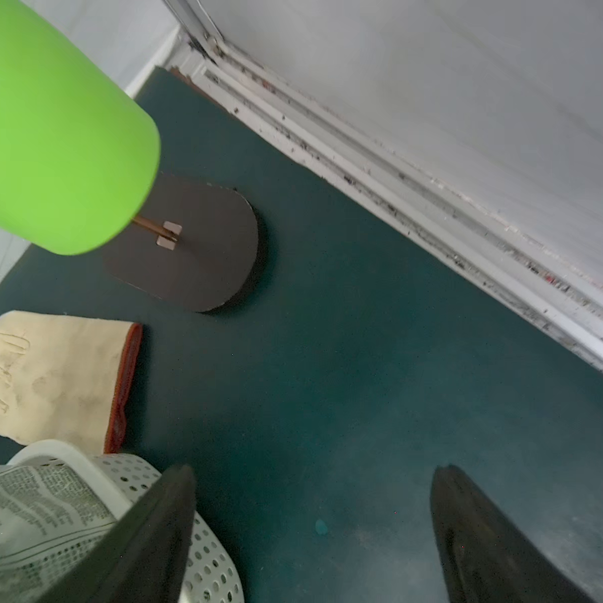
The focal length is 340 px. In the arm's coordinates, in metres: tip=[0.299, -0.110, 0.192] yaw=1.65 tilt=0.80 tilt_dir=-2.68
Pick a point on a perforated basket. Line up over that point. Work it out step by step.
Perforated basket: at (212, 553)
Spot straight below the gripper: (391, 428)
Error right in the image ≈ -0.132 m
Error up in the image ≈ -0.087 m
Image right, in the arm's axes = (cos(yaw), sin(yaw)) = (cos(1.65), sin(1.65)) = (-0.079, 0.997)
Image up, in the arm's axes = (-sin(yaw), cos(yaw)) = (-0.997, -0.079)
Move = error right · image right + error up · image up = -0.132 · (-0.079, 0.997) + (-0.087) · (-0.997, -0.079) = (0.097, -0.125) m
Goal = tip + move = (0.299, -0.110) + (0.097, -0.125) = (0.396, -0.235) m
Distance to move = √(0.097² + (-0.125)²) = 0.158 m
Lined up before the move (within 0.02 m)? 0.158 ≥ 0.02, so no
